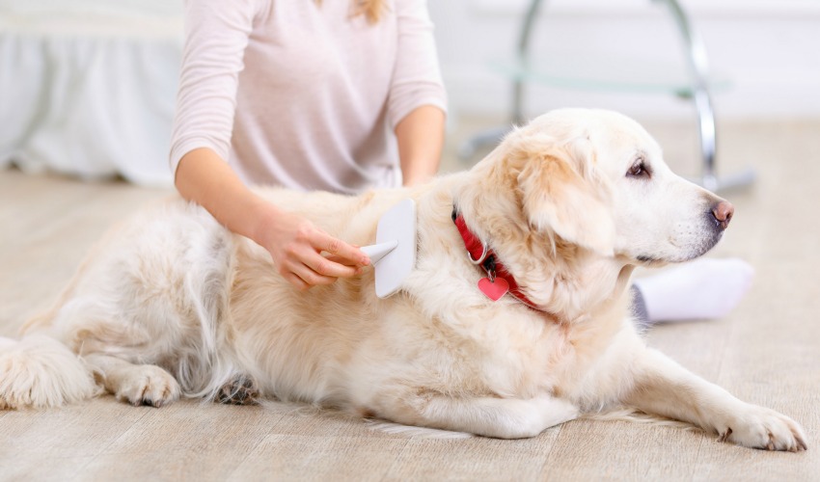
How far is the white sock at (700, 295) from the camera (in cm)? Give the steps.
Edges: (631, 287), (752, 277)
True span ≈ 16.3 cm
Apparent span = √((752 − 631)² + (287 − 277)²) = 121 px
Focal length ≈ 1700 px
Depth = focal length × true span ÷ apparent span = 1700 × 16.3 ÷ 121 = 229.0 cm
